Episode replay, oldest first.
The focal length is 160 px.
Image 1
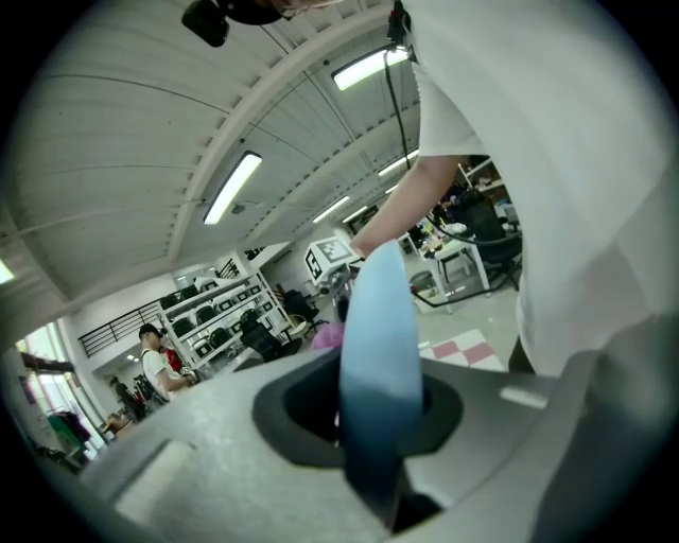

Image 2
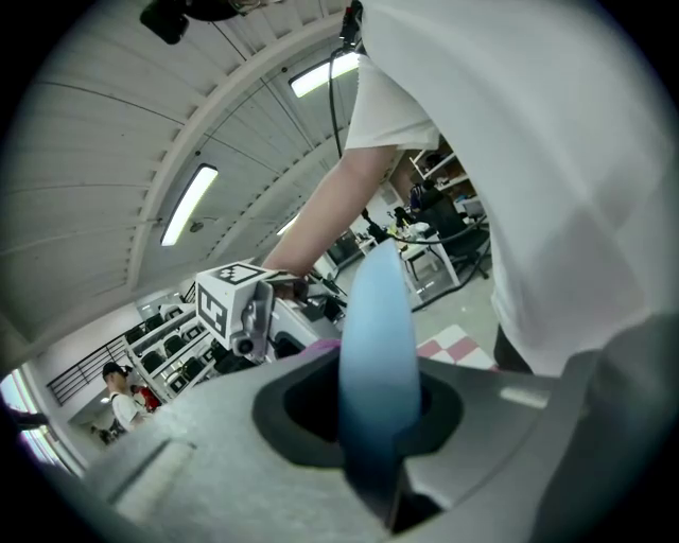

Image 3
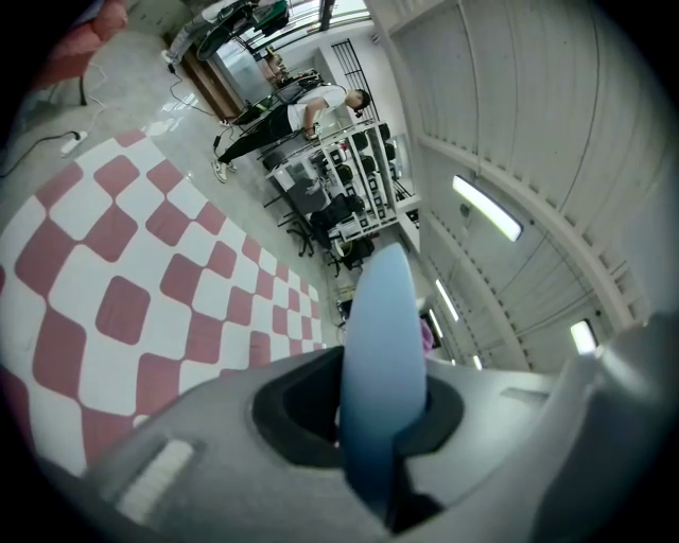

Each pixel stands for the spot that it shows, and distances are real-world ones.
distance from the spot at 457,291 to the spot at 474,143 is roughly 3.6 meters
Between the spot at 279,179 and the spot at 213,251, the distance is 2.5 meters.
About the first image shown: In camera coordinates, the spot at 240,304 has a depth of 2.6 meters.
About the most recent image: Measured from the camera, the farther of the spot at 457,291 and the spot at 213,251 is the spot at 457,291.
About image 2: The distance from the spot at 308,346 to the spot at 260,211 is 3.9 meters.
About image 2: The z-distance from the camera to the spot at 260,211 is 3.2 meters.
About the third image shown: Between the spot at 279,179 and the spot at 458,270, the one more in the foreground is the spot at 279,179.
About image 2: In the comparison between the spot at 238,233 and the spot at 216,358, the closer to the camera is the spot at 216,358.
